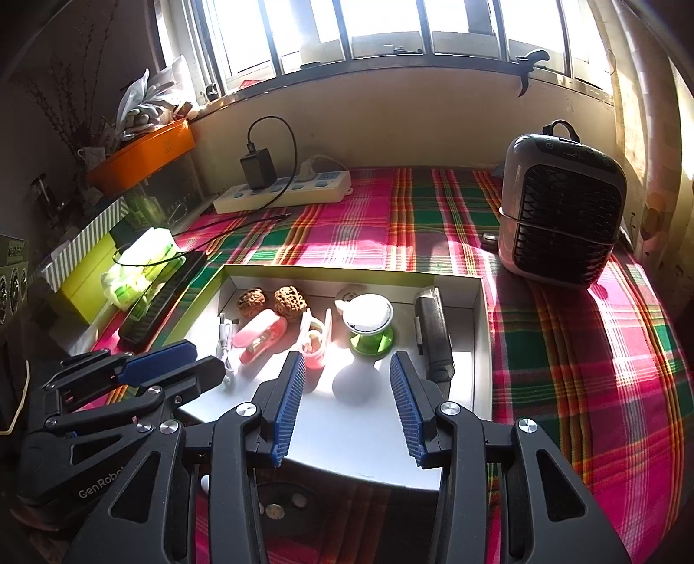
Prompt: Can you tell if the point at (422, 434) is closer to the camera than the point at (531, 349)? (yes/no)
Response: yes

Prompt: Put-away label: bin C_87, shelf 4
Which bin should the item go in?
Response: It should go in bin C_87.

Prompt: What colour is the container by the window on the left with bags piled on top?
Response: Orange

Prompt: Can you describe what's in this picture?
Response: Black gripper jaws reach toward a shallow box of small objects on a cloth-covered table by a window, with a power strip and a boxy appliance nearby.

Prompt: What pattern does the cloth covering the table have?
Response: It has a plaid pattern of crossing stripes.

Prompt: Which sits closer to the camera, the point at (232, 308) or the point at (481, 153), in this frame?
Response: The point at (232, 308) is closest.

Prompt: Compare the depth of the grey desktop heater at (564, 221) and the point at (270, 234). Which is farther?
Response: Probably the point at (270, 234).

Prompt: Can you measure the point at (202, 282) to the grey desktop heater at (564, 221)?
Response: Looks like 15.1 in.

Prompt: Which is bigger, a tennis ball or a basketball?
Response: A basketball

